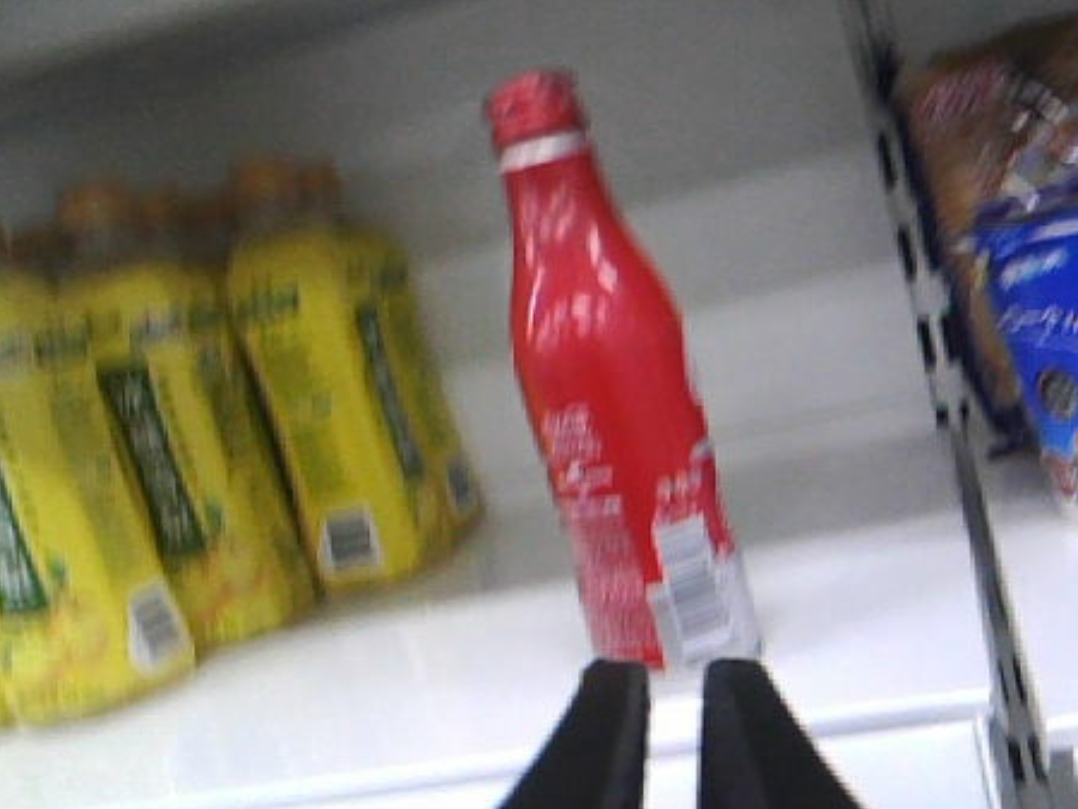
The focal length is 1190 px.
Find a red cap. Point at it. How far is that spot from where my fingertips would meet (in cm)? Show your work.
Where the fingertips would meet: pixel (676, 748), depth: about 12.0 cm
Red cap: pixel (536, 104), depth: about 33.0 cm
Ahead = object depth - fingertip depth = 33.0 - 12.0 = 21.0 cm
Right of the fingertips: about -3.9 cm
Down from the fingertips: about -12.7 cm
Straight-line distance = sqrt(ahead^2 + right^2 + down^2) = sqrt(21.0^2 + (-3.9)^2 + (-12.7)^2) = 24.8 cm
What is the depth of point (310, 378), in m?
0.557
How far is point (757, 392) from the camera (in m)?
0.645
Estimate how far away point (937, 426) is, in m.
0.628
